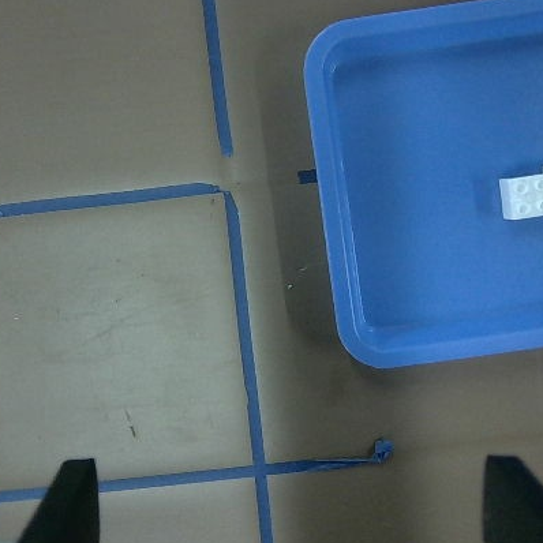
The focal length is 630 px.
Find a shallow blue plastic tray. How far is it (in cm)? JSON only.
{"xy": [437, 104], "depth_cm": 50.0}
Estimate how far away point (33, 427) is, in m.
0.531
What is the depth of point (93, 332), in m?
0.523
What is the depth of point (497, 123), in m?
0.501
